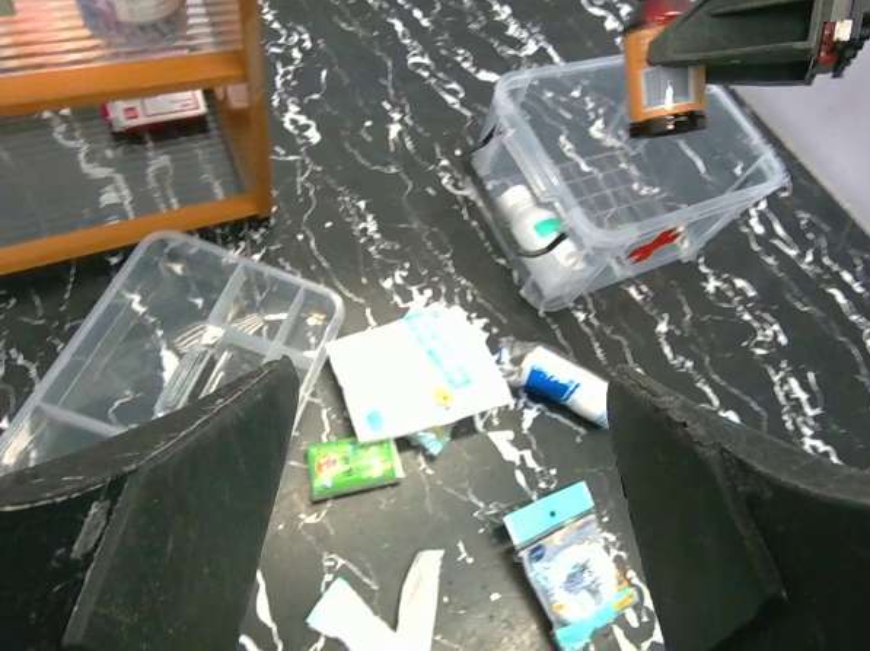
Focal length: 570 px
What's the camera's distance to the brown bottle? Answer in a sentence. Its depth is about 319 millimeters.
Which is closest to the pincers, the packet at pixel x=580, y=589 or the green box at pixel x=347, y=465? Tell me briefly. closer: the green box
In this wrist-cam shot, is the brown bottle right of the fingers? Write 1 for yes and 0 for no. 1
